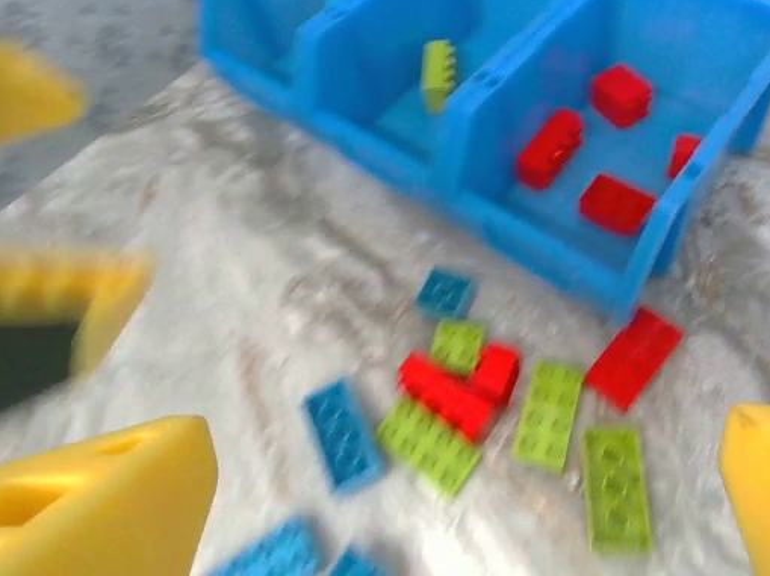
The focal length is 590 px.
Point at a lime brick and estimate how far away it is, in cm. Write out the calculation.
Location: (617, 511)
Opposite edges: (586, 493), (645, 488)
Size in the image = √((645 - 586)² + (493 - 488)²) = 59 px
Actual size ≈ 3.2 cm
Distance from the camera = focal length × actual size / size in the image = 590 × 3.2 / 59 = 32.0 cm
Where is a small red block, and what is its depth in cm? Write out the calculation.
Location: (642, 348)
Opposite edges: (603, 396), (665, 319)
Size in the image = √((665 - 603)² + (396 - 319)²) = 99 px
Actual size ≈ 6.4 cm
Distance from the camera = focal length × actual size / size in the image = 590 × 6.4 / 99 = 38.1 cm
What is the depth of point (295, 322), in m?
0.44
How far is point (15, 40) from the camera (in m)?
0.56
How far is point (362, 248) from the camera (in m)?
0.47
